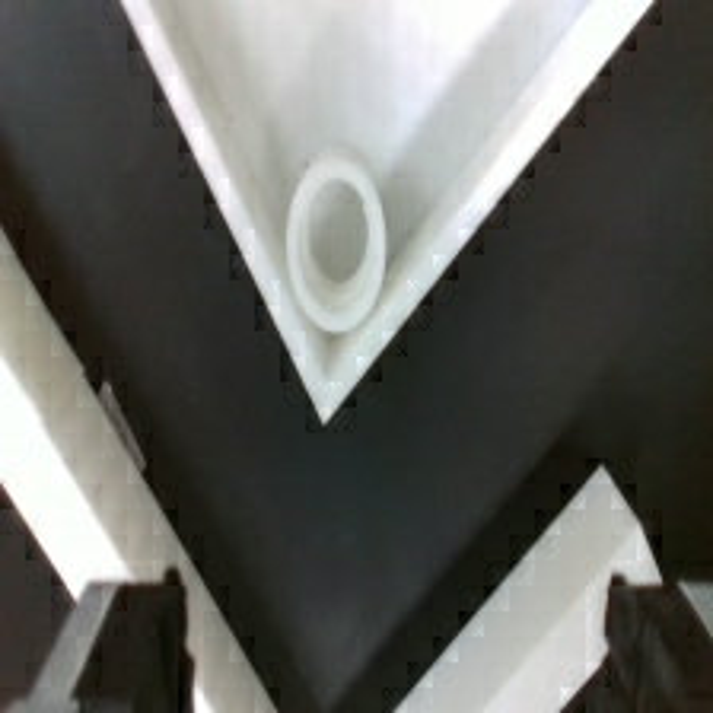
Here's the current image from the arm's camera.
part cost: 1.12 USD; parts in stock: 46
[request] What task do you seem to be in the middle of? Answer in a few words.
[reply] Possibly assembling white furniture-like parts
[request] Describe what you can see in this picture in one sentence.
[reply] A white, walled piece with a hollow round part in its corner sits on a dark surface, with other white pieces nearby and dark gripper fingers at the bottom edge.
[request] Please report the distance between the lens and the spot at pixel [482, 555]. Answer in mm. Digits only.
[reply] 215
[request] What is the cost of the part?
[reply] The part costs 1.12 USD.
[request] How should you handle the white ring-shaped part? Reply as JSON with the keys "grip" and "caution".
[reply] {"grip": "close the fingers gently on its rim or outer sides", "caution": "avoid hitting the walls beside it"}
